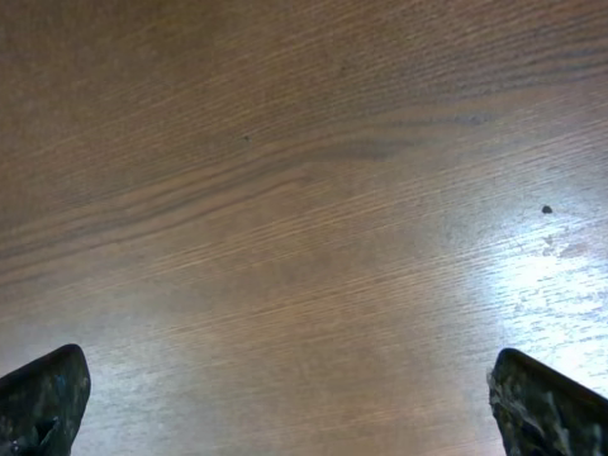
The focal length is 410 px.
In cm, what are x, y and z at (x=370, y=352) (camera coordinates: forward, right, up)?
(27.2, 4.4, -8.2)

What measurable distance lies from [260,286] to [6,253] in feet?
0.558

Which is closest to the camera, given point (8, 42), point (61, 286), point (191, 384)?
point (8, 42)

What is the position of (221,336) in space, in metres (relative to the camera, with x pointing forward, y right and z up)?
(0.275, -0.056, -0.073)

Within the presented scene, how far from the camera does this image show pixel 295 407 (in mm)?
294

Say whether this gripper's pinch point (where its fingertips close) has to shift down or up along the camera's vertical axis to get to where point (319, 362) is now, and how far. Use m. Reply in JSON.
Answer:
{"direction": "down", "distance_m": 0.056}

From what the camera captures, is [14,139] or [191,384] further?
[191,384]

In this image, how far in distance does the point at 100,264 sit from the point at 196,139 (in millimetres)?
108

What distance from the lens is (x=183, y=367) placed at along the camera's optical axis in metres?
0.288

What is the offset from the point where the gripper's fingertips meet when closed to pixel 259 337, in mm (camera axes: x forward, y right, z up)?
(179, -26, -39)

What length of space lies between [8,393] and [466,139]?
21.6 cm

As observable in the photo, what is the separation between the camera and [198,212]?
24.3cm

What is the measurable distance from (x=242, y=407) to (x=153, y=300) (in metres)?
0.103

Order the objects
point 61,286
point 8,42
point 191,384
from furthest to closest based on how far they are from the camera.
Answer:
point 191,384, point 61,286, point 8,42

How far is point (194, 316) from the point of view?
27.1 cm

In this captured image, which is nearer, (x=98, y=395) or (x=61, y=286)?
(x=61, y=286)

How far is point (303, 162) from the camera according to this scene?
0.749ft

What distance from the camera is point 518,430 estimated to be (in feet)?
0.285

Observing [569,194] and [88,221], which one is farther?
[88,221]

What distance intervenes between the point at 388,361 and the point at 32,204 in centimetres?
24.9

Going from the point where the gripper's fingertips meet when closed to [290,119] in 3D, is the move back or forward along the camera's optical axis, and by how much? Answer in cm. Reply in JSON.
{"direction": "forward", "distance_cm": 12.5}

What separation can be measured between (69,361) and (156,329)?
202 mm

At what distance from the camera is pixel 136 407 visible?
305 millimetres

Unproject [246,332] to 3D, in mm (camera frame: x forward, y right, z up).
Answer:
(273, -38, -70)

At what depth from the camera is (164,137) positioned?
0.748ft

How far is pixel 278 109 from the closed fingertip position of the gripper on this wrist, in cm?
15.8

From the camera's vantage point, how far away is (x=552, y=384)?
0.077 m
